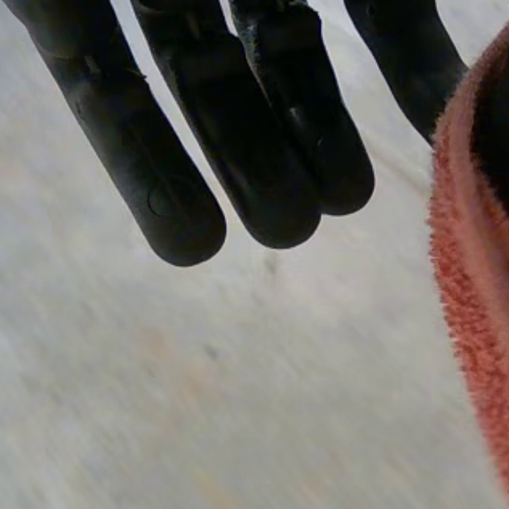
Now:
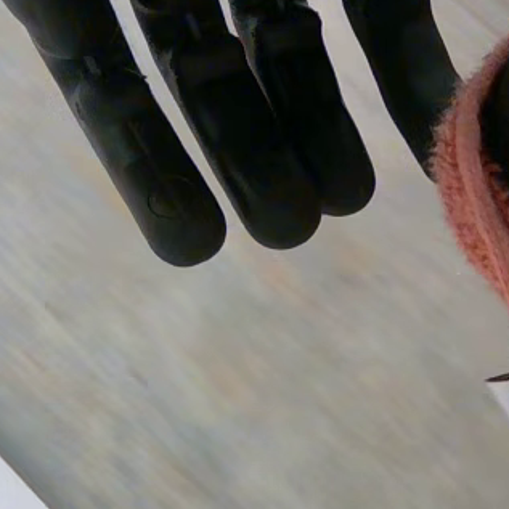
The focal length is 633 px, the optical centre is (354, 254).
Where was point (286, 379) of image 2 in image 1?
out of view
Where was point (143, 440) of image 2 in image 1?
out of view
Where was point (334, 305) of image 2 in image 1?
out of view
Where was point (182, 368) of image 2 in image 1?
out of view
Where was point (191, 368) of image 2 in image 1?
out of view
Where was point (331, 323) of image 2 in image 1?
out of view
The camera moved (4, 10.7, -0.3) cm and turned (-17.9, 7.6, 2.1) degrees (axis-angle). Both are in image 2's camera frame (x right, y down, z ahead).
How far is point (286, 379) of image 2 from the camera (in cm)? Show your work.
Match in image 1: out of view, so can't triangulate
Depth ≈ 52.6 cm
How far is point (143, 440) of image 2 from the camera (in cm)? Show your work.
Match in image 1: out of view, so can't triangulate
Depth ≈ 51.9 cm
